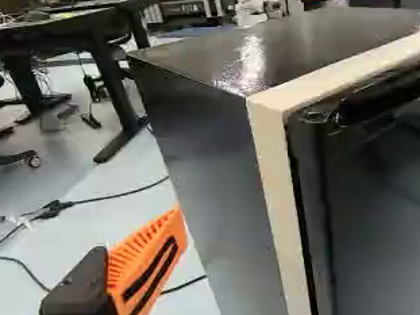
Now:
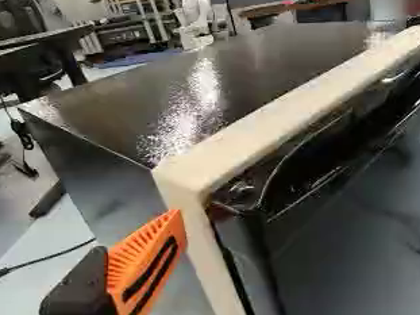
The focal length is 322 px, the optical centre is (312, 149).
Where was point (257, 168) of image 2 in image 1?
[324, 102]
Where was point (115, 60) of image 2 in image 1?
[173, 30]
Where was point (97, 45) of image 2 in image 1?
[158, 15]
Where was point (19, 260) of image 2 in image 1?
[83, 196]
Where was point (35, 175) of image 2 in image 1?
[99, 126]
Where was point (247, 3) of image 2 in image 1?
out of view
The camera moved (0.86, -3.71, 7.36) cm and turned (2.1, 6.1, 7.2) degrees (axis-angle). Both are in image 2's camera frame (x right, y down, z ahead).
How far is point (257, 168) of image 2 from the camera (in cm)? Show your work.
In image 1: (324, 102)
Lens distortion: small
With the camera's turn undone = (324, 102) rotated by (-2.1, -6.1, -7.2) degrees = (285, 115)
Disparity in y = 115 - 168 = -53 px
Pixels from centre = 115 - 149 = -34 px
Depth = (focal length · move down - pixels from centre · move ahead) / disparity = (322 · (-3.71) - (-34) · 7.36) / (-53) = (-1194.62 - (-250.24)) / (-53) = -944.38 / (-53) = 17.8 cm
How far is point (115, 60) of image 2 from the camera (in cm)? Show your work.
In image 1: (173, 30)
Lens distortion: small
With the camera's turn undone = (173, 30) rotated by (-2.1, -6.1, -7.2) degrees = (118, 58)
Disparity in x = 118 - 115 = 3 px, too small to triangulate
Estimated depth ≈ 533.8 cm
